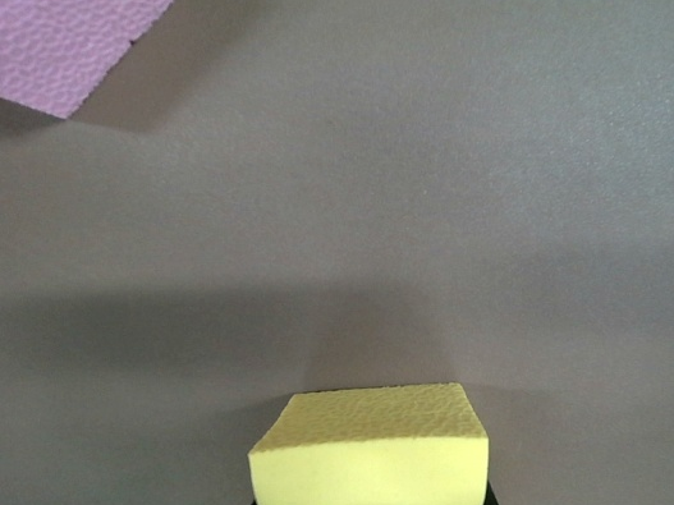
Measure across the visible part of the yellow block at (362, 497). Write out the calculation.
Real span: about 5.6 cm
Opposite edges: (256, 497), (482, 497)
Span in pixels = 482 - 256 = 226 px
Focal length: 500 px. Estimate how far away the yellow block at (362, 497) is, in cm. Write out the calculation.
Depth = focal length * real span / span in pixels = 500 * 5.6 / 226 = 12.4 cm
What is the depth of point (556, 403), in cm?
18.1
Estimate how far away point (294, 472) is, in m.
0.120
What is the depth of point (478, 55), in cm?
16.2
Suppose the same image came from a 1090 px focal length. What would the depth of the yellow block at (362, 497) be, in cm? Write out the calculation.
Depth = focal length * real span / span in pixels = 1090 * 5.6 / 226 = 27.0 cm
